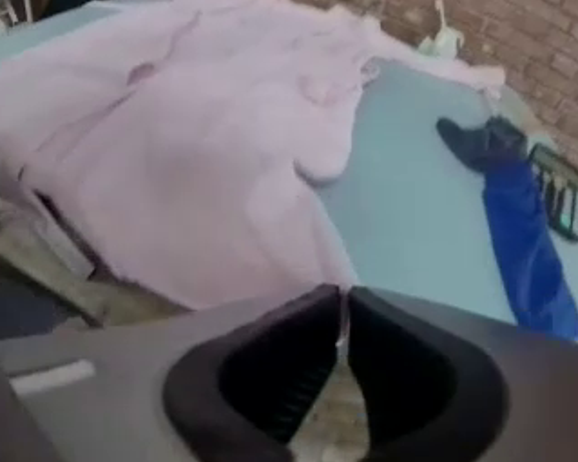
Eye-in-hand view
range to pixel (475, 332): 2.8 inches
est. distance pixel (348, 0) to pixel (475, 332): 34.0 inches
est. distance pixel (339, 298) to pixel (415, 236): 6.6 inches
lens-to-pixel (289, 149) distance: 10.8 inches
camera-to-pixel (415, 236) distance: 9.7 inches
